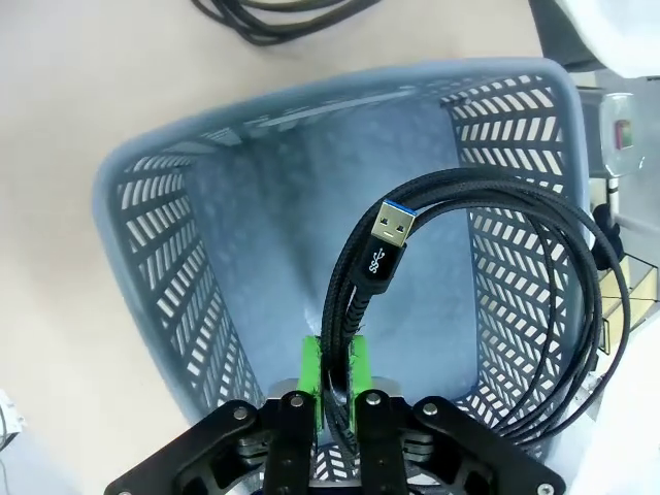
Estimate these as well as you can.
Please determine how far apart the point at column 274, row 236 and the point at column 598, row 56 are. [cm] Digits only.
35.7
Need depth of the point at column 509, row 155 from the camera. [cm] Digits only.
21.0
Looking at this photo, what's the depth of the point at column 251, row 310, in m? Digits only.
0.278
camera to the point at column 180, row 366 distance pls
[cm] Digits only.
15.8
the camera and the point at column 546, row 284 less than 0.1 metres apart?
nope
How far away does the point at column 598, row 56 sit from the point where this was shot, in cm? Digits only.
26.1
